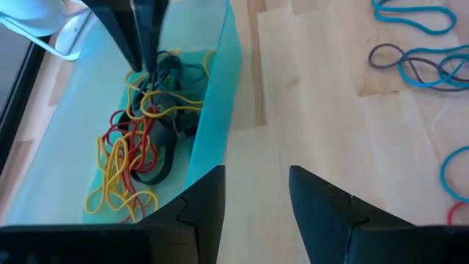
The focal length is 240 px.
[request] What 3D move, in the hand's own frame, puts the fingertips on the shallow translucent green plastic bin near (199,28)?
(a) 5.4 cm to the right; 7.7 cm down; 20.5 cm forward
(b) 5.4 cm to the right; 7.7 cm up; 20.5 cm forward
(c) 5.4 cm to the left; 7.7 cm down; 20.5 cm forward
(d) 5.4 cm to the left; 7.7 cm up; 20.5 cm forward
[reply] d
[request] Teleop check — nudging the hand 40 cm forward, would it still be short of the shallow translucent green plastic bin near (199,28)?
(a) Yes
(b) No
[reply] b
